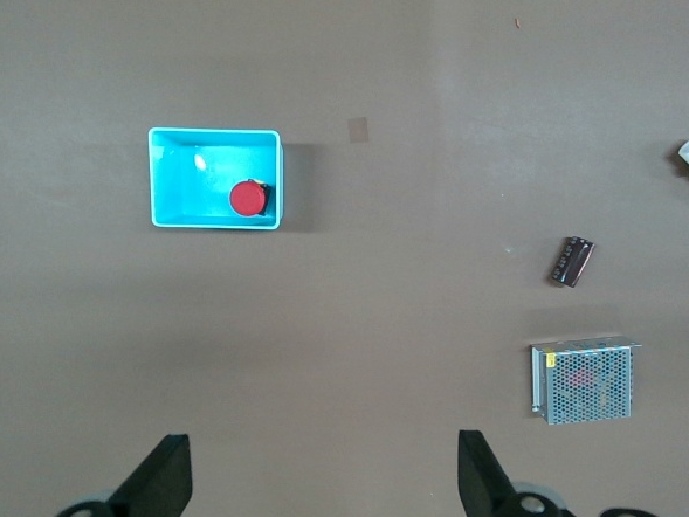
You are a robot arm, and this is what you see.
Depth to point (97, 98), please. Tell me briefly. Maybe 56.4 centimeters.
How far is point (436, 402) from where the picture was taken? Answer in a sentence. The camera is 60.8 centimeters from point (436, 402).
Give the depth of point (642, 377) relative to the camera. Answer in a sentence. I'd estimate 59.9 centimeters.
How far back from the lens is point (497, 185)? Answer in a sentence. That's 57.0 centimeters.
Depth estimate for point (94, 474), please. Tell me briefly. Somewhere near 62.7 centimeters.
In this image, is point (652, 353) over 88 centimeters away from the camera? No.
